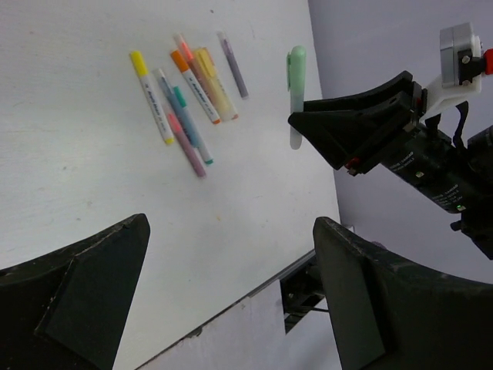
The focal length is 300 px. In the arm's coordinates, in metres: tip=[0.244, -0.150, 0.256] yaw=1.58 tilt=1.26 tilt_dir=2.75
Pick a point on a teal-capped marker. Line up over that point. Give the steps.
Teal-capped marker: pixel (204, 152)
Spot straight below the gripper: (52, 232)
Gap right in the image ≈ 0.190 m
Gap up in the image ≈ 0.127 m
Image right, in the arm's axes = (cos(yaw), sin(yaw)) = (cos(1.58), sin(1.58)) = (-0.009, 1.000)
Image up, in the arm's axes = (-sin(yaw), cos(yaw)) = (-1.000, -0.009)
Move = gap right × image right + gap up × image up = 0.190 × (-0.009, 1.000) + 0.127 × (-1.000, -0.009) = (-0.129, 0.189) m
New position = tip + move = (0.244, -0.150) + (-0.129, 0.189) = (0.115, 0.039) m
Distance to move = √((-0.129)² + 0.189²) = 0.229 m
Already lined up (within 0.02 m)? 0.229 ≥ 0.02, so no
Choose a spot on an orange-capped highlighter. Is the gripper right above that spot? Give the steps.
Orange-capped highlighter: pixel (177, 57)
Spot straight below the gripper: (52, 232)
Gap right in the image ≈ 0.127 m
Gap up in the image ≈ 0.252 m
Image right, in the arm's axes = (cos(yaw), sin(yaw)) = (cos(1.58), sin(1.58)) = (-0.009, 1.000)
Image up, in the arm's axes = (-sin(yaw), cos(yaw)) = (-1.000, -0.009)
Move = gap right × image right + gap up × image up = 0.127 × (-0.009, 1.000) + 0.252 × (-1.000, -0.009) = (-0.253, 0.125) m
New position = tip + move = (0.244, -0.150) + (-0.253, 0.125) = (-0.009, -0.025) m
Distance to move = √((-0.253)² + 0.125²) = 0.282 m
Lined up (within 0.02 m)? 0.282 ≥ 0.02, so no
